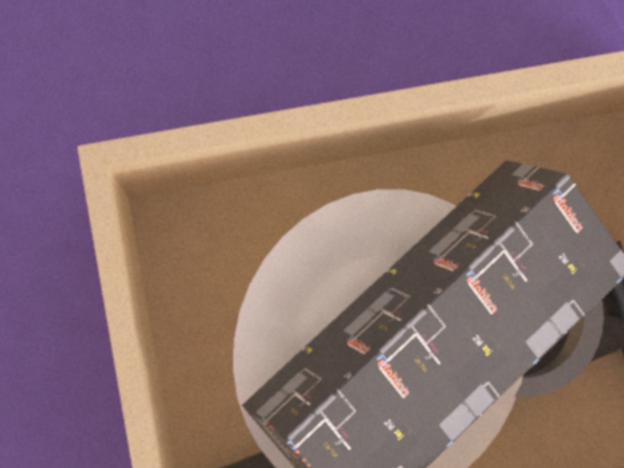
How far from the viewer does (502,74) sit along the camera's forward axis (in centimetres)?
83.0

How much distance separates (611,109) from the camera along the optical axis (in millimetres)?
1027

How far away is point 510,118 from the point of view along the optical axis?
96.4cm

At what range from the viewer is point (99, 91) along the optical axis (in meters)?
1.036

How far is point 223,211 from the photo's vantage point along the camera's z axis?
1.034m

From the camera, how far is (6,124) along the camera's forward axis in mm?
1031

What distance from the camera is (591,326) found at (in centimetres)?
93.9

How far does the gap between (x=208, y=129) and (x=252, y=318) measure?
4.62 inches

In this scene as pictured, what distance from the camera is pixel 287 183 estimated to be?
1037mm

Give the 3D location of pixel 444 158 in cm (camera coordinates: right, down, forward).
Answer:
(8.9, -5.1, 104.5)

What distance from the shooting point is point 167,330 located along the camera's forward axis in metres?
1.027

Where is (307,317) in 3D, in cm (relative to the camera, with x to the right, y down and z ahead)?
(-0.2, 4.8, 89.4)

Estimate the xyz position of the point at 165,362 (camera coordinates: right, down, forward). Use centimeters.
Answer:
(-9.7, 8.5, 102.6)
